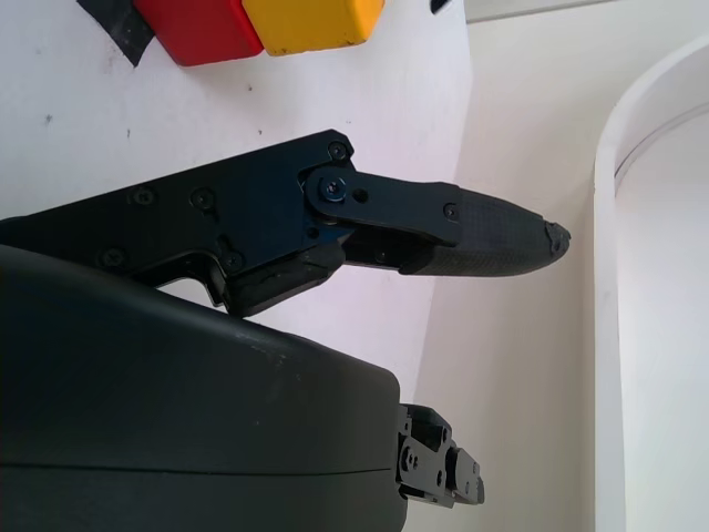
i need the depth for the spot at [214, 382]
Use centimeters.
The spot at [214, 382] sits about 6.3 centimeters away.
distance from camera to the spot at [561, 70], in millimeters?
Looks like 1053 millimeters.
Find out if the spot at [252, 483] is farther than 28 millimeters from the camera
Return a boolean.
true
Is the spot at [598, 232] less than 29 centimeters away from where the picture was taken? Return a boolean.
false
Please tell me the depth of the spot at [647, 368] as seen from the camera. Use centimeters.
69.0 centimeters from the camera.
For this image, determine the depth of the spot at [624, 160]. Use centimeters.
It's 92.5 centimeters away.
